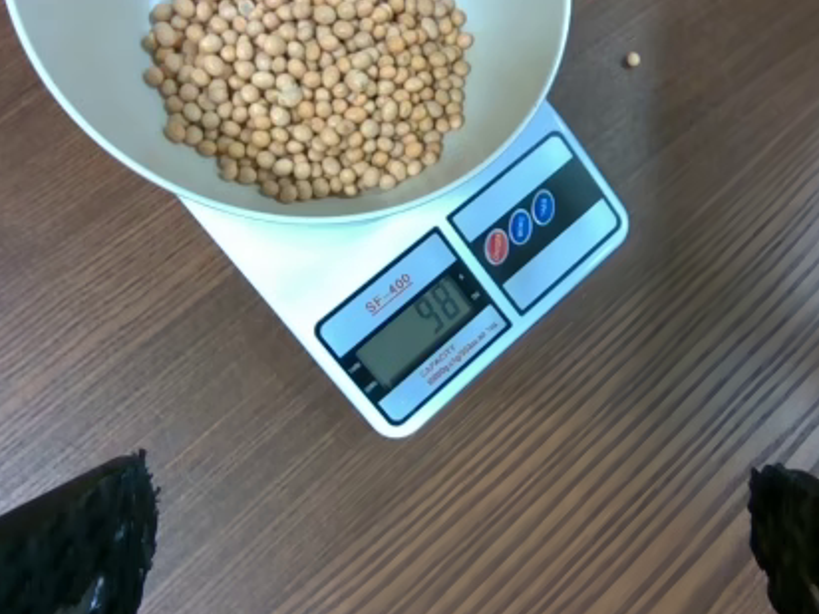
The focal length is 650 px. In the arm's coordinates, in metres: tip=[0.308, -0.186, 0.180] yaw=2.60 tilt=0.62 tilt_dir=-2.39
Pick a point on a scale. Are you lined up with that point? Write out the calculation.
Scale: pixel (408, 295)
Going straight down, the gripper lands at: (382, 407)
Error right in the picture ≈ 0.009 m
Error up in the picture ≈ 0.046 m
Picture right, in the arm's axes = (cos(yaw), sin(yaw)) = (cos(2.60), sin(2.60)) = (-0.857, 0.516)
Picture up, in the arm's axes = (-sin(yaw), cos(yaw)) = (-0.516, -0.857)
Move = error right × picture right + error up × picture up = 0.009 × (-0.857, 0.516) + 0.046 × (-0.516, -0.857) = (-0.031, -0.035) m
New position = tip + move = (0.308, -0.186) + (-0.031, -0.035) = (0.277, -0.221) m
Distance to move = √((-0.031)² + (-0.035)²) = 0.047 m
Lined up (within 0.02 m)? 0.047 ≥ 0.02, so no
